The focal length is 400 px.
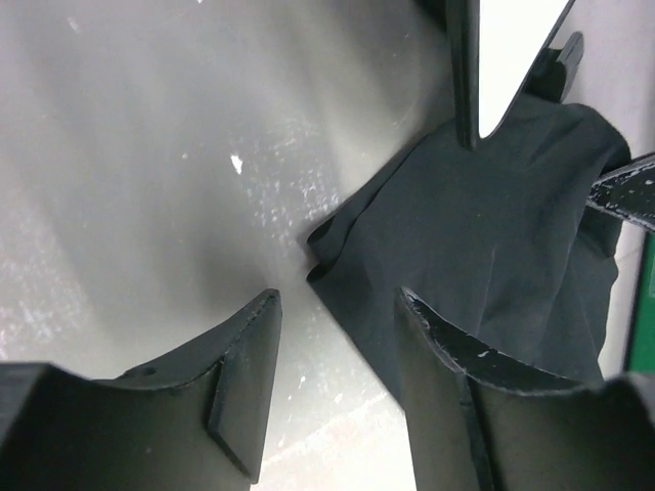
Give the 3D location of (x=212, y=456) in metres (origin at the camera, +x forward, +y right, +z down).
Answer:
(0.072, -0.022, 0.038)

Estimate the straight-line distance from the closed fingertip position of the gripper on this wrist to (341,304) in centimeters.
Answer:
1.6

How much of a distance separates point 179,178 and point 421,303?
0.088 metres

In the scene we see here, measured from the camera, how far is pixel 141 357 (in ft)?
0.447

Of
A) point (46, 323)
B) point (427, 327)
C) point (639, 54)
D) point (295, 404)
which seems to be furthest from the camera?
point (639, 54)

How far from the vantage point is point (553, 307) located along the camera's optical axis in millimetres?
219

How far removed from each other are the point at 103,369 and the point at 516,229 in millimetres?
186

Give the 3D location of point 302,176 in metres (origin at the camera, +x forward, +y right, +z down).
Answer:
(0.149, -0.011, -0.026)

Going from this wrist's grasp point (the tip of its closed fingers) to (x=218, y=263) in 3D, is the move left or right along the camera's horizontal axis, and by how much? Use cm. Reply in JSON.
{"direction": "left", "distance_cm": 4.1}

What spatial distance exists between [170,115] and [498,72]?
0.327 ft

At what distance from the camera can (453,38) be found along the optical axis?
0.088 m

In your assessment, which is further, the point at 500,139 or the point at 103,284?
the point at 500,139

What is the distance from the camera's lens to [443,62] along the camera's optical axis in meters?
0.165

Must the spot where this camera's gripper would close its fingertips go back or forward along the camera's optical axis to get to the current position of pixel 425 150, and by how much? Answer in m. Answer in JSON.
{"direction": "forward", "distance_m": 0.019}

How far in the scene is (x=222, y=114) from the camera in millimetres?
133

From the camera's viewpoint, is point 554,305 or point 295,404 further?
point 554,305

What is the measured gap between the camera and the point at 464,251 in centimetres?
18.6

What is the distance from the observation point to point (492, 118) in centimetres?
12.6

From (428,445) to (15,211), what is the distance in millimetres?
129

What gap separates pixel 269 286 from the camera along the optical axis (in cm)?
15.1

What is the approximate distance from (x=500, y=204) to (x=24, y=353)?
0.195 metres

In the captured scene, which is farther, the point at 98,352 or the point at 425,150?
the point at 425,150

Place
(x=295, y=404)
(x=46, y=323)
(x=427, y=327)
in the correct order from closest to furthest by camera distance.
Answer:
1. (x=427, y=327)
2. (x=46, y=323)
3. (x=295, y=404)

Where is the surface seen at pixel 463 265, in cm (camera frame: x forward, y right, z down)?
(18.7, 6.1, 0.9)

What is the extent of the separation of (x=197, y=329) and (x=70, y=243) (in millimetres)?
49

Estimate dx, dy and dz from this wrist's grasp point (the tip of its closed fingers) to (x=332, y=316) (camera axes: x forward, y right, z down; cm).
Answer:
(1.5, -0.1, 1.0)

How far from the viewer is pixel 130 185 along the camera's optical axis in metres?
0.126
